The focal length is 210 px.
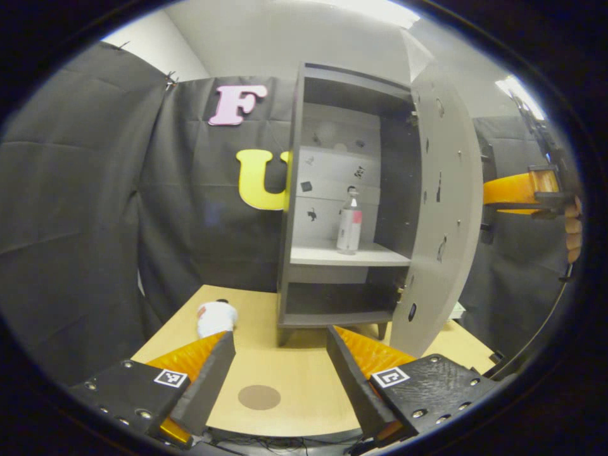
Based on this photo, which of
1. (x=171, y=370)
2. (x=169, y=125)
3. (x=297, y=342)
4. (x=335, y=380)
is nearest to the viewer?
(x=171, y=370)

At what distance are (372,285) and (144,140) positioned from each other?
1.337 m

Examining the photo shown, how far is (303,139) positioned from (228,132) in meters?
0.415

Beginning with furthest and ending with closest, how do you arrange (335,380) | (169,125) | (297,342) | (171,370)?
(169,125)
(297,342)
(335,380)
(171,370)

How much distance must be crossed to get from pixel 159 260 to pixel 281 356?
0.775 meters

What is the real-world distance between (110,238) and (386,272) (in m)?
1.128

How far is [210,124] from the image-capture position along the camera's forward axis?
2.722ft

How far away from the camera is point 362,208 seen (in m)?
0.783

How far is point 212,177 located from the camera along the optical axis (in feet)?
2.808

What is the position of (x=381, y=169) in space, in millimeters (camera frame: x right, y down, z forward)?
(327, -274, 767)

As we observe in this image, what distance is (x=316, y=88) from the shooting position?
0.526 meters

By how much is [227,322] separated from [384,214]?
696 millimetres

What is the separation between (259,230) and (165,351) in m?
0.698

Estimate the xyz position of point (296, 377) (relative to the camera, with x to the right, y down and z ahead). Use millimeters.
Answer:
(-5, 467, 412)

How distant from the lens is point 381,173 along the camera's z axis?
769mm

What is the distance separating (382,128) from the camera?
72.2cm

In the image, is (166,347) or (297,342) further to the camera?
(297,342)

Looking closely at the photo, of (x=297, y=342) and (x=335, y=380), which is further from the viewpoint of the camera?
(x=297, y=342)

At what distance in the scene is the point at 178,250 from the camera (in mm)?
862

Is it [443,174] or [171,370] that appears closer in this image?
[171,370]

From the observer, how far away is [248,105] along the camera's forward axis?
85.2 centimetres

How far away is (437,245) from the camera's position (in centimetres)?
42.0

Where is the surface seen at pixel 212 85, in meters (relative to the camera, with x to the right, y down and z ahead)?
(-0.485, -0.943, 0.791)
